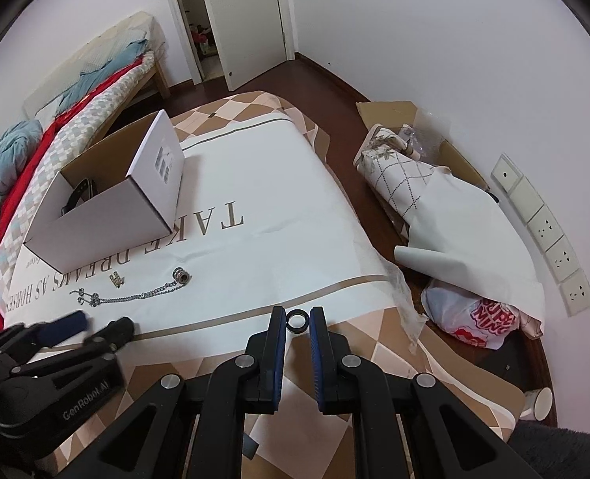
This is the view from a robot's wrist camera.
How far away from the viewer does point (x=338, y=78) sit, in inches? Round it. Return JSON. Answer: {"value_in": 49}
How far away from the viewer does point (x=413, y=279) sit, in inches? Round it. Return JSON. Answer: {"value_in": 23}
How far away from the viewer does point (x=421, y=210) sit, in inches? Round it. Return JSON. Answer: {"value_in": 19}
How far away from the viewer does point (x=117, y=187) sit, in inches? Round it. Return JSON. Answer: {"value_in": 5}
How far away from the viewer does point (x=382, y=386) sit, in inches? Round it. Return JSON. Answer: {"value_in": 2}
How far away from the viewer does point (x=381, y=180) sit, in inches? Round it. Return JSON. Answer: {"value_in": 23}
